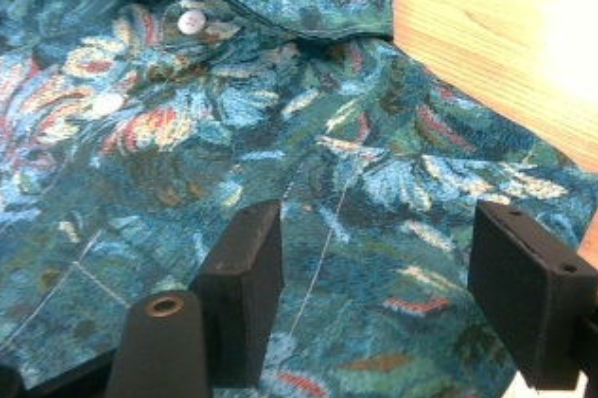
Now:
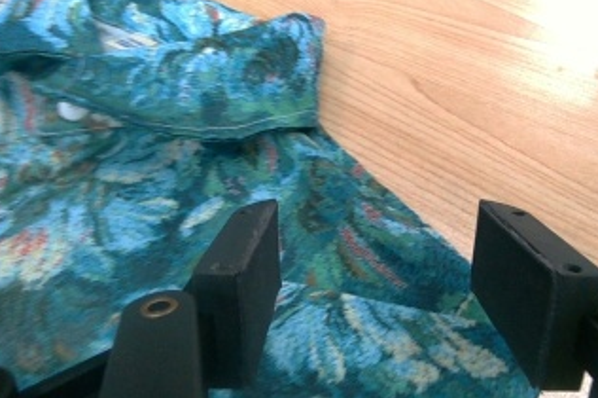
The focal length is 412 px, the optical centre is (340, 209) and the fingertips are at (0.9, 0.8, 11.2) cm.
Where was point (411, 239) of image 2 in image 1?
[479, 111]
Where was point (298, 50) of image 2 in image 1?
out of view
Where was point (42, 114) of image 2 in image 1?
[161, 32]
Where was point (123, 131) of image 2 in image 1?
[231, 42]
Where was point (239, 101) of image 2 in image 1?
[330, 15]
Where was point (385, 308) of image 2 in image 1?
[460, 163]
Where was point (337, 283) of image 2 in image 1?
[417, 149]
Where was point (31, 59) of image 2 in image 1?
out of view
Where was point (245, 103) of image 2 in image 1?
[335, 17]
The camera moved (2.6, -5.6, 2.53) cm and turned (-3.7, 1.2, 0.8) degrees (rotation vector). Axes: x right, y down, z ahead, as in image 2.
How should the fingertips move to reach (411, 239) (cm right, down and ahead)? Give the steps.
Same point in image 1: (479, 111)
Lens distortion: small
With the camera's turn undone = (479, 111) rotated by (3.7, -1.2, -0.8) degrees = (470, 81)
Disparity in y = 81 − 239 = -158 px
Pixels from centre = 81 − 209 = -128 px
Depth = (focal length × move down − pixels from centre × move ahead) / disparity = (412 × (-5.6) − (-128) × 2.53) / (-158) = (-2307.2 − (-323.84)) / (-158) = -1983.36 / (-158) = 12.6 cm
Right of the camera = (x − centre x) × depth / focal length = (411 − 340) × 12.6 / 412 = 2.2 cm
Down from the camera = (y − centre y) × depth / focal length = (239 − 209) × 12.6 / 412 = 0.9 cm
Offset = (right, down, depth) − fingertips = (2.2, 0.9, 12.6) − (0.9, 0.8, 11.2) = (1.3, 0.1, 1.4) cm
Is that point where the fingertips would close? maybe
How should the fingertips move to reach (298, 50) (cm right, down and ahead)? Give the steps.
Same point in image 1: out of view, so can't triangulate
Estimated depth ≈ 14.8 cm
Right of the camera = (x − centre x) × depth / focal length = (298 − 340) × 14.8 / 412 = -1.5 cm
Down from the camera = (y − centre y) × depth / focal length = (50 − 209) × 14.8 / 412 = -5.7 cm
Offset = (right, down, depth) − fingertips = (-1.5, -5.7, 14.8) − (0.9, 0.8, 11.2) = (-2.4, -6.5, 3.6) cm
Is that point where the fingertips would close? no
